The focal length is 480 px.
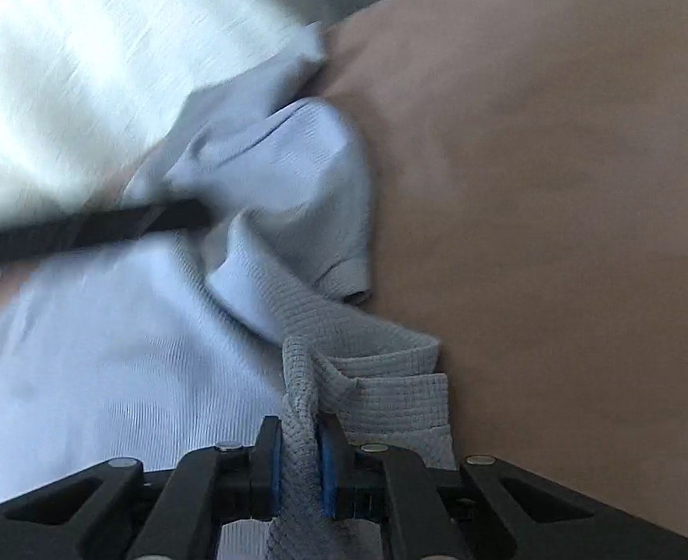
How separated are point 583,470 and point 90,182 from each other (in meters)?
0.787

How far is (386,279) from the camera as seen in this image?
0.735 ft

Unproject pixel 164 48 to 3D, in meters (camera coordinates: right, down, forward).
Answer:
(-0.251, -0.344, 0.618)

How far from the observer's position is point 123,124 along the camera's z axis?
69.9 centimetres

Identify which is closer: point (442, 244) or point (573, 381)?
point (573, 381)

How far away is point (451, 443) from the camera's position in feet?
0.521

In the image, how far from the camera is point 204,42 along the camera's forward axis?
2.023ft

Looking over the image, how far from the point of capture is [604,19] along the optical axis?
0.253 meters

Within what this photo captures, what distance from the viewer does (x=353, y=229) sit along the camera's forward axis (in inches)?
9.80

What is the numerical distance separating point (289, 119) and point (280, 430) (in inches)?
10.17

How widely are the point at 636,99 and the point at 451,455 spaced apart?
0.199 m

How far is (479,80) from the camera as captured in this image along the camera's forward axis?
27.6 centimetres

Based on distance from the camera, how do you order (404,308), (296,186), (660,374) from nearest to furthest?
(660,374) < (404,308) < (296,186)

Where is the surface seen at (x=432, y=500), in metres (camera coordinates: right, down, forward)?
(0.016, 0.037, 0.075)

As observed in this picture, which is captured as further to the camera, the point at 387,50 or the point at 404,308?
the point at 387,50

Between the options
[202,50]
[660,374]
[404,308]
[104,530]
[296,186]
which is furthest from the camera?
[202,50]

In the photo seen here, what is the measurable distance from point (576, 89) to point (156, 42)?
600 millimetres

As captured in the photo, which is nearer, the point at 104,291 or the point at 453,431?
the point at 453,431

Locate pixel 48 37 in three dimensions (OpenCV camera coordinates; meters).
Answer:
(-0.444, -0.393, 0.586)

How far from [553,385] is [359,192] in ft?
0.490

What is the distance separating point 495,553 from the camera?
0.218 ft

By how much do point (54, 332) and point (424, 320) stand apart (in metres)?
0.336

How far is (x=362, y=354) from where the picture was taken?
174mm
